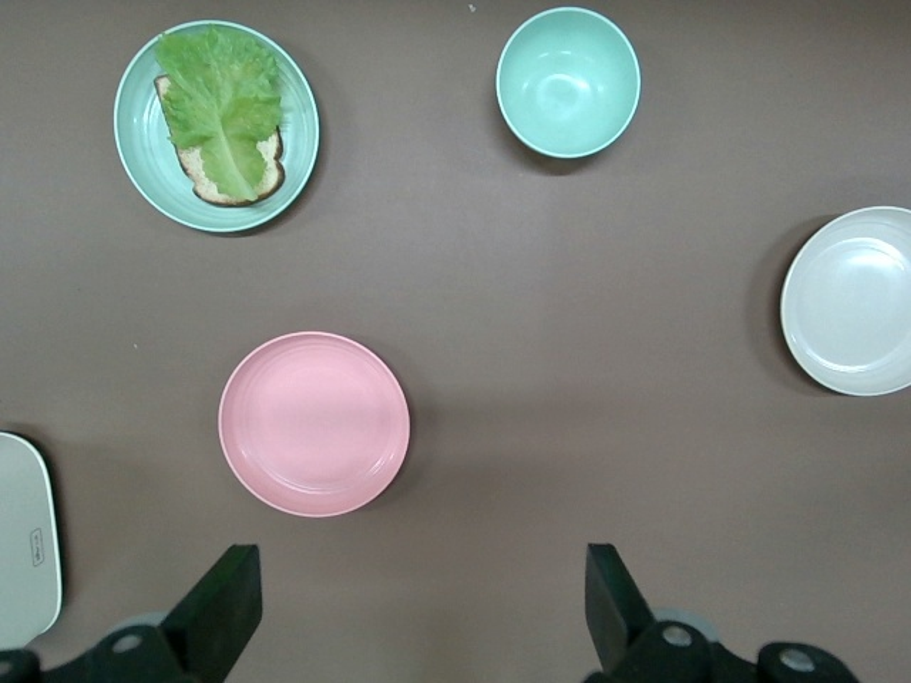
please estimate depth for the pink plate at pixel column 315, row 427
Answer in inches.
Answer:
Roughly 23.5 in from the viewpoint.
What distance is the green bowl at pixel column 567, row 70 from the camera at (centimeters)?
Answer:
It's about 53.9 cm away.
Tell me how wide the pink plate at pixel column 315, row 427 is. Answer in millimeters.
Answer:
197 mm
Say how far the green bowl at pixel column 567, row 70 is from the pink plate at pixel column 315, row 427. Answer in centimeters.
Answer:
That's roughly 44.8 cm.
